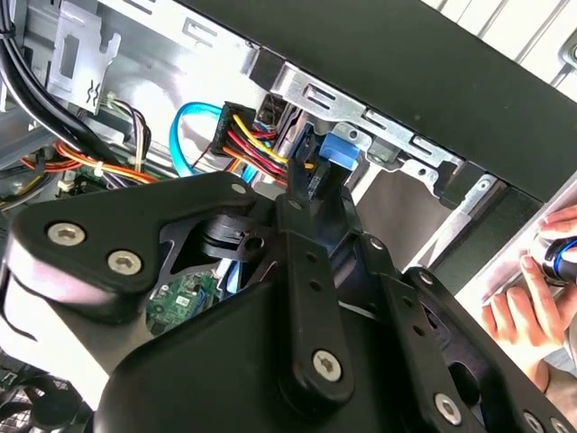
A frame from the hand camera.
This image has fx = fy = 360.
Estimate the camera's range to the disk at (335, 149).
Close to 0.149 metres.
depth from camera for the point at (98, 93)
Approximately 0.237 metres.
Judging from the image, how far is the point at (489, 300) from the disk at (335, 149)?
They're about 0.354 metres apart.
